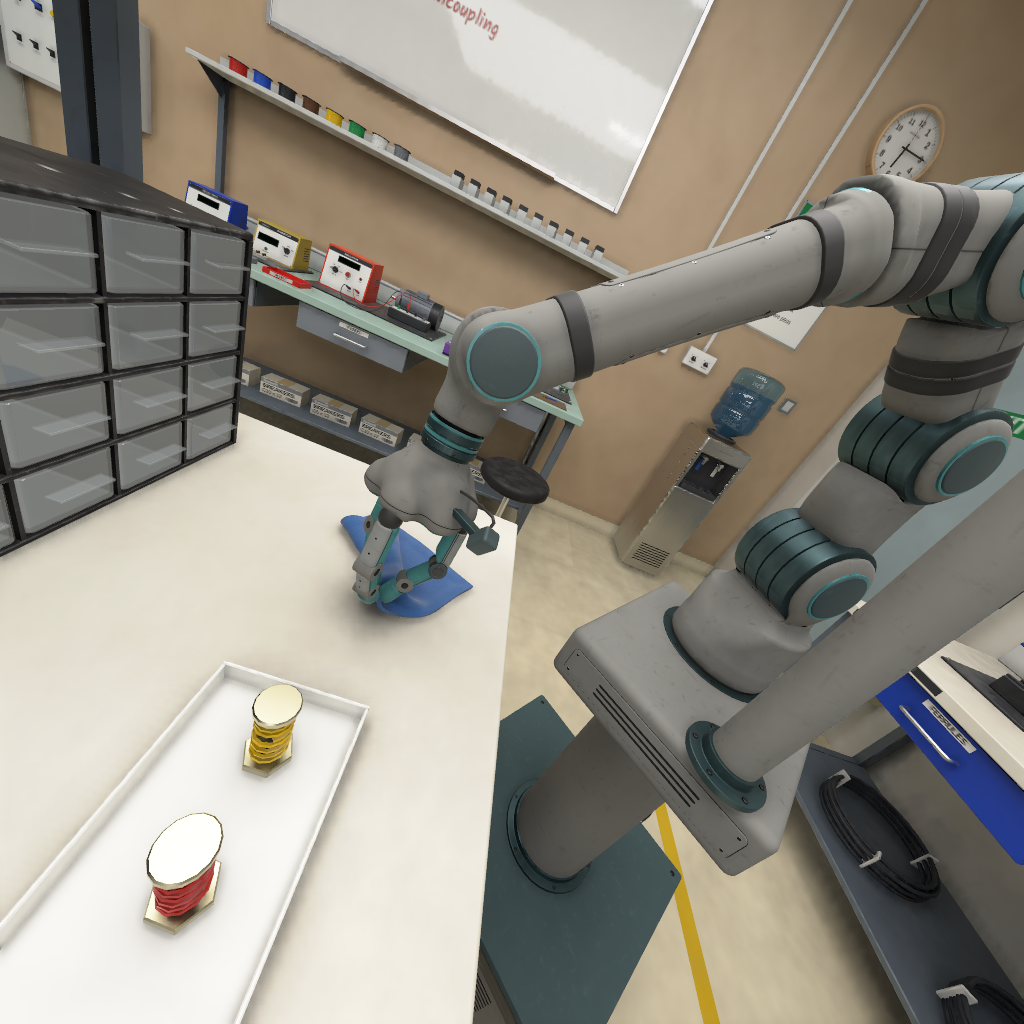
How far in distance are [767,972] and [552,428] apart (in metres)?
2.408

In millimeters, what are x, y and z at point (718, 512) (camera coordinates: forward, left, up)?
(2830, -1475, -4)

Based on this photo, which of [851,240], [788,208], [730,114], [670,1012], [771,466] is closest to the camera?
[851,240]

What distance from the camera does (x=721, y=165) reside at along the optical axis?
1934 millimetres

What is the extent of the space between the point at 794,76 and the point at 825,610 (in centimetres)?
259.9

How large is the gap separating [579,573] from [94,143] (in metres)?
2.259

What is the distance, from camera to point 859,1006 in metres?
1.112

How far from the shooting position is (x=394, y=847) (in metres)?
0.304

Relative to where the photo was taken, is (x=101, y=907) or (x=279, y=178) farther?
(x=279, y=178)

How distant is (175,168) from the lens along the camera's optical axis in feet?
6.778

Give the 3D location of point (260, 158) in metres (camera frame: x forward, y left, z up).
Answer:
(2.026, 1.286, 1.808)

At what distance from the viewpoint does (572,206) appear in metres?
2.045

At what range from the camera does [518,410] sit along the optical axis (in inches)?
73.42

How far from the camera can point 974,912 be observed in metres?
1.266

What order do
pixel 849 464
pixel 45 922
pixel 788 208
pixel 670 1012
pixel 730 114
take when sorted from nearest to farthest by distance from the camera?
pixel 45 922 → pixel 849 464 → pixel 670 1012 → pixel 730 114 → pixel 788 208

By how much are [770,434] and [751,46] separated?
184.6 cm

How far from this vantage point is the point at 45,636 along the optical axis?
32.3 centimetres

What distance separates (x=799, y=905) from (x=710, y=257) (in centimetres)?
192.7

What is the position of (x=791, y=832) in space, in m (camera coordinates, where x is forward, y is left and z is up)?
(1.492, -1.053, -1.207)

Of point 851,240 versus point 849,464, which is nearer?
point 851,240

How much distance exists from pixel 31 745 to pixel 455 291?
2444 millimetres

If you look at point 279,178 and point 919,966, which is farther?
point 279,178

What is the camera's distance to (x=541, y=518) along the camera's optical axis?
276.9 centimetres
